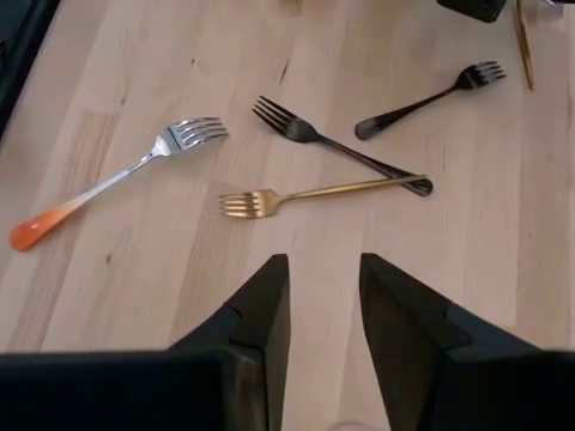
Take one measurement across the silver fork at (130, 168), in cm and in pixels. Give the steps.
Real size ≈ 19.9 cm
Opposite edges: (10, 237), (218, 119)
Size in the image = √((218 − 10)² + (237 − 119)²) = 239 px
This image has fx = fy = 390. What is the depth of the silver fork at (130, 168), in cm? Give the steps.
Distance = focal length × real size / size in the image = 390 × 19.9 / 239 = 32.5 cm
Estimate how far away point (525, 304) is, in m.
0.333
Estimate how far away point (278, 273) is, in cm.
9.2
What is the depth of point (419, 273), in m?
0.334
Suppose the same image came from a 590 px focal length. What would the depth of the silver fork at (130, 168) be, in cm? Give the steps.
Distance = focal length × real size / size in the image = 590 × 19.9 / 239 = 49.1 cm
